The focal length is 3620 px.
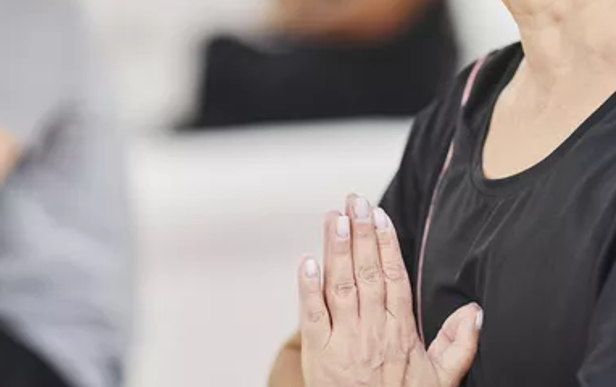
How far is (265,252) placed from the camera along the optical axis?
10.1 metres

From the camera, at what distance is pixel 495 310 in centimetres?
269

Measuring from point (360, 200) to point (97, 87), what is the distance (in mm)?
2663

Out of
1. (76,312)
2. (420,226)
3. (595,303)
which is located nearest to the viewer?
(595,303)

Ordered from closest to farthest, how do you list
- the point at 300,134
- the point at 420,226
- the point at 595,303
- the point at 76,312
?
1. the point at 595,303
2. the point at 420,226
3. the point at 76,312
4. the point at 300,134

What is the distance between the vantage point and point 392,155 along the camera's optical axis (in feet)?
42.1

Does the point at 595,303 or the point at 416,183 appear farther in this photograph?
the point at 416,183

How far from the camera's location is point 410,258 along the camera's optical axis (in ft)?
10.3

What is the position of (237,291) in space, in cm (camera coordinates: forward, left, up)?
(909, 18, -25)

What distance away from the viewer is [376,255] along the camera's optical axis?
106 inches

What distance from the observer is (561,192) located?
2.61m

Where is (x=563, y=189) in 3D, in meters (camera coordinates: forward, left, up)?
(2.61, -0.19, 0.00)

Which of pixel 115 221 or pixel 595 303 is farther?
pixel 115 221

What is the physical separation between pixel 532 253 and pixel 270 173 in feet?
33.7

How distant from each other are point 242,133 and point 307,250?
4967mm

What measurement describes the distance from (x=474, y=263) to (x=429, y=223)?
224mm

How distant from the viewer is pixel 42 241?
5323 mm

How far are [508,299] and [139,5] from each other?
1344cm

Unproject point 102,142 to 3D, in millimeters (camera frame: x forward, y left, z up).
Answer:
(5406, 307, 76)

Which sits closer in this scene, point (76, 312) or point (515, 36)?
point (76, 312)

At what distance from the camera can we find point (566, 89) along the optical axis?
2784 millimetres

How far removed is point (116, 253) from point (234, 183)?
7134 millimetres

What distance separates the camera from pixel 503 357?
266cm
